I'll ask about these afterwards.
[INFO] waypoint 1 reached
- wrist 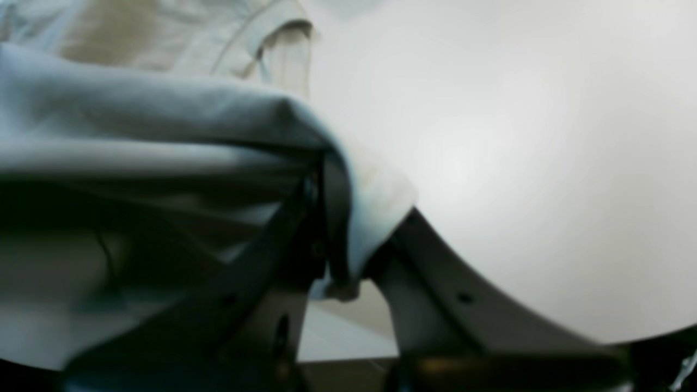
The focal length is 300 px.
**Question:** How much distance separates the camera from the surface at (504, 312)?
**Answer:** 5.5 centimetres.

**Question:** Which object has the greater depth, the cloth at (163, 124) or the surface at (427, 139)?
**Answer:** The surface at (427, 139).

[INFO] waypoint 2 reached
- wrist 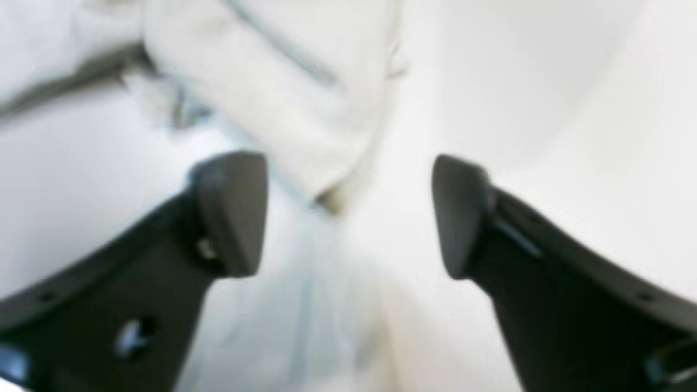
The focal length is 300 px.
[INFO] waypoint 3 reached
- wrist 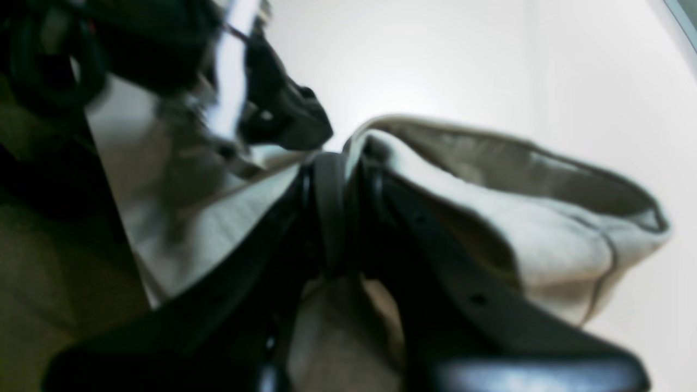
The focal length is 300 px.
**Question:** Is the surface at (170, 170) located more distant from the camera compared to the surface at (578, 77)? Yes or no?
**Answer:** No.

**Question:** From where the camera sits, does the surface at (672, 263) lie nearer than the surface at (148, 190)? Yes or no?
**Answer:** No.

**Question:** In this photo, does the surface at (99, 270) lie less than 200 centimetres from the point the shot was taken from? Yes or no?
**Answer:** Yes.

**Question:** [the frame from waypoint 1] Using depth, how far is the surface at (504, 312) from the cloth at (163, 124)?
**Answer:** 15.6 centimetres.

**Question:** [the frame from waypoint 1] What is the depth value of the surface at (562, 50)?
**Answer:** 26.2 centimetres.

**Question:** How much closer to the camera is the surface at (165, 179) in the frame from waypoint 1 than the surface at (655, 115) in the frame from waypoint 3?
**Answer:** 16.5 centimetres.

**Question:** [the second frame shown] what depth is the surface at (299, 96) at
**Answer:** 19.1 centimetres.

